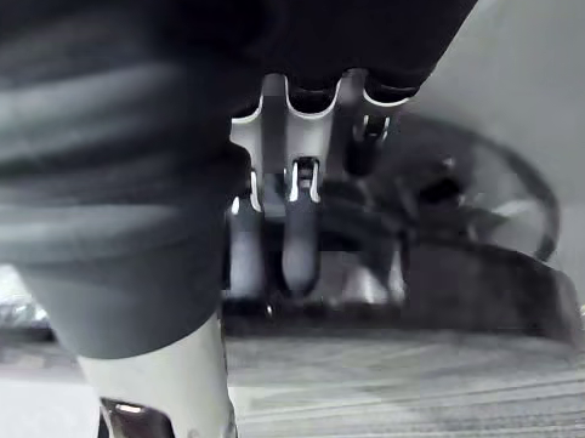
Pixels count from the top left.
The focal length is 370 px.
(1) Compared with point (333, 307), is point (203, 272) farther from the camera?
Solution: No.
(2) How far is point (518, 301) beyond point (183, 374) as seen from the camera? I need it in centimeters. Digits only.
Solution: 10.9
(3) Estimate the camera's range to point (443, 407). I need it in centimeters. Digits only.
Solution: 55.5
(4) Determine whether point (179, 108) or point (555, 84) is closer to the camera.
Solution: point (179, 108)
(5) Give me the direct distance from point (555, 84) to point (518, 301). I need it in centimeters. Digits only.
Solution: 8.7
(6) What's the spatial distance between point (203, 272) and point (179, 108)? I need it in centimeters. Digits only.
Solution: 2.6
